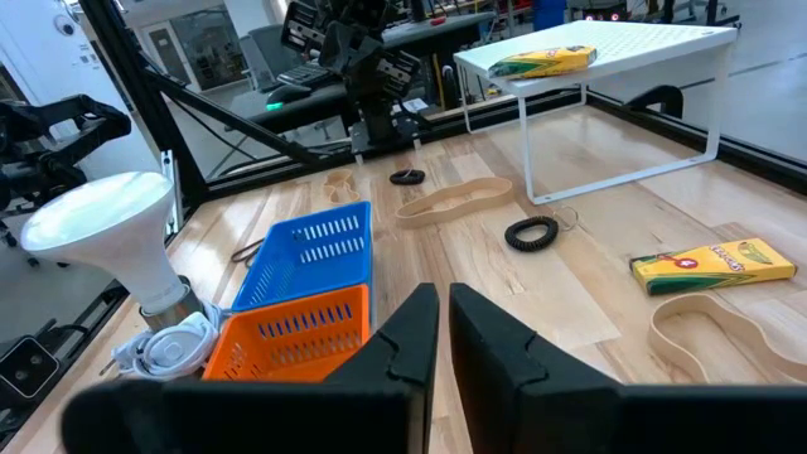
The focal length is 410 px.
The horizontal direction the small yellow cardboard crayon box @ <738, 262> must move in the image to reach the orange basket @ <286, 341> is left.
The vertical direction in the picture that takes the small yellow cardboard crayon box @ <738, 262> to the orange basket @ <286, 341> is down.
